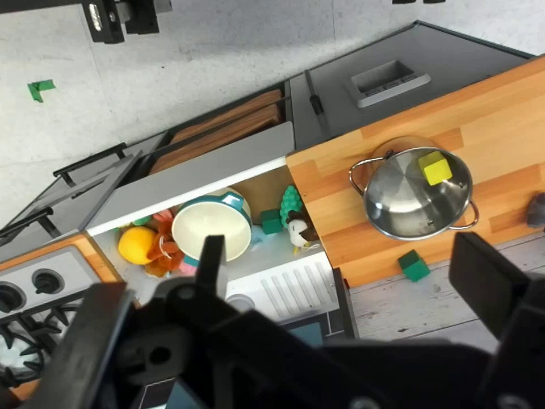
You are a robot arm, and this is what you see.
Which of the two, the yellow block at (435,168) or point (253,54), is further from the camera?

Point (253,54).

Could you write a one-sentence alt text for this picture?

A robot gripper hovers over a toy-like kitchen with an open drawer of colourful objects and a metal pot on a wooden worktop.

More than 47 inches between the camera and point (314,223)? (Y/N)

N.

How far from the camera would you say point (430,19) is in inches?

40.0 inches.

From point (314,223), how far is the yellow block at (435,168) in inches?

7.4 inches.

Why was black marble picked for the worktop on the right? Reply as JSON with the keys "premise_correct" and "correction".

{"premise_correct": false, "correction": "The worktop on the right isn't black marble; it has a light brown wood look."}

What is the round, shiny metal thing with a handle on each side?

A cooking pot

